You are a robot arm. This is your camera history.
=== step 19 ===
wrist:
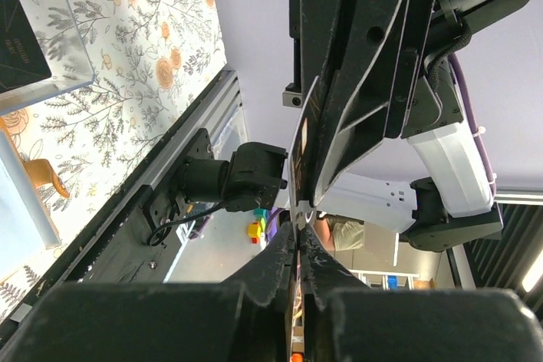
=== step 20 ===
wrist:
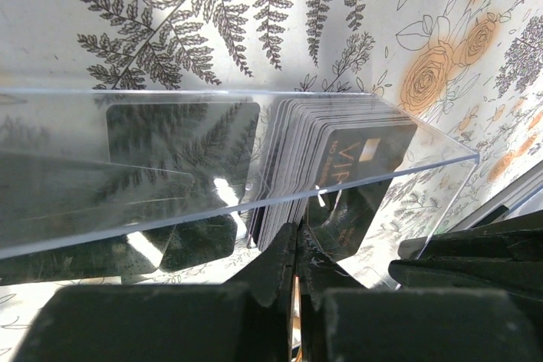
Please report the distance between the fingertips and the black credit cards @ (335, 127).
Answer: 5.1 centimetres
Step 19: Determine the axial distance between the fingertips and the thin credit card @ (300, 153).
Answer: 2.0 centimetres
